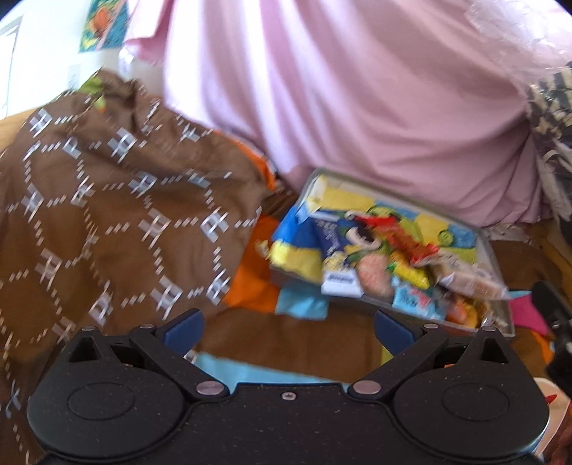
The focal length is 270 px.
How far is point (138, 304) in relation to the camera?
0.215 metres

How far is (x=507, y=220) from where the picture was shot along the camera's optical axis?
0.440 m

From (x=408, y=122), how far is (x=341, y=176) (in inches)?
6.39

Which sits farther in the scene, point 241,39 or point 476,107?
point 476,107

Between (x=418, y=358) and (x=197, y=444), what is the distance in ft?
0.223

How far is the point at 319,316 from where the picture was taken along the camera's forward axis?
0.997 ft

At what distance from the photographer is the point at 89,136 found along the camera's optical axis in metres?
0.211

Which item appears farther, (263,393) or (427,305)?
(427,305)

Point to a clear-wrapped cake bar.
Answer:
[471, 281]

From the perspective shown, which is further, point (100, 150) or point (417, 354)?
point (100, 150)

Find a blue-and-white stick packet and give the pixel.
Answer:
(335, 257)

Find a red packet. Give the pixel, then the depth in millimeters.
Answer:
(404, 235), 372 millimeters

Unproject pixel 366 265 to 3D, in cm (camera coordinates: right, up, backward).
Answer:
(9.8, -2.3, -33.0)

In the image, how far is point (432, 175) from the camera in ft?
1.433

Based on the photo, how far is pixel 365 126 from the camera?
0.418m

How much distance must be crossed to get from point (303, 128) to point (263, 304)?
301 millimetres

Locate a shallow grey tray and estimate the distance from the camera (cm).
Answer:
[487,253], 38.6 cm

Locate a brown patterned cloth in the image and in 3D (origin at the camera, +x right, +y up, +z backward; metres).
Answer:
[107, 222], at (-0.181, 0.025, -0.222)

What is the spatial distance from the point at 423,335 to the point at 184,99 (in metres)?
0.483

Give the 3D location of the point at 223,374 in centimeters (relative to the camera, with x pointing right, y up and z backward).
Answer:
(-6.3, -12.3, -23.4)

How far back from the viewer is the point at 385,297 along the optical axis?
291 millimetres

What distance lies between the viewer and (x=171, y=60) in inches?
13.76
